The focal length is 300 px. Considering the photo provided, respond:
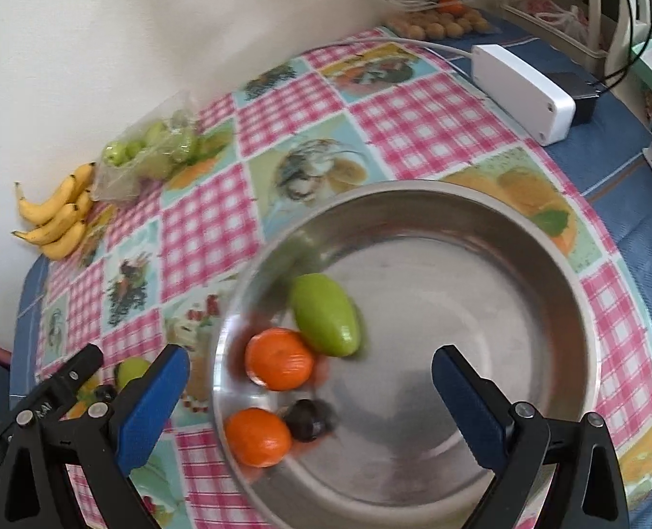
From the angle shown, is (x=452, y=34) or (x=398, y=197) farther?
(x=452, y=34)

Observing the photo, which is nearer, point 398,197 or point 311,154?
point 398,197

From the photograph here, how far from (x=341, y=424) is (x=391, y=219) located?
140 millimetres

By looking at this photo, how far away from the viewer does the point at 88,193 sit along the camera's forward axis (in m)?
0.403

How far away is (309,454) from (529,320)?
6.44 inches

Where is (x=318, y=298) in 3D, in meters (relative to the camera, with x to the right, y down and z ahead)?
(-0.005, 0.020, 0.172)

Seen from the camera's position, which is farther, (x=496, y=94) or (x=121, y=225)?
(x=121, y=225)

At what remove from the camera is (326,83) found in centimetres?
31.3

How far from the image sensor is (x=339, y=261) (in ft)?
0.692

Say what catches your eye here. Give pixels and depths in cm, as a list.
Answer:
- steel bowl (479, 232): 17.2 cm
- dark plum (308, 420): 15.7 cm
- white box (522, 90): 17.9 cm
- green mango (326, 315): 16.6 cm

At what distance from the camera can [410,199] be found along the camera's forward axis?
0.185 m

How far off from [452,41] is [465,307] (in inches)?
14.05

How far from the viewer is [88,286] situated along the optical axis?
1.084ft

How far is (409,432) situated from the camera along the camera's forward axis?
0.153 metres

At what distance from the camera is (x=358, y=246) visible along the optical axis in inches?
8.24

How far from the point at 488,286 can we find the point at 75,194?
62.2cm

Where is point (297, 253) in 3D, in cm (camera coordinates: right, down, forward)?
(-2.0, -0.8, 20.4)

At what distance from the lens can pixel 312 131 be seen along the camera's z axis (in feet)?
0.923
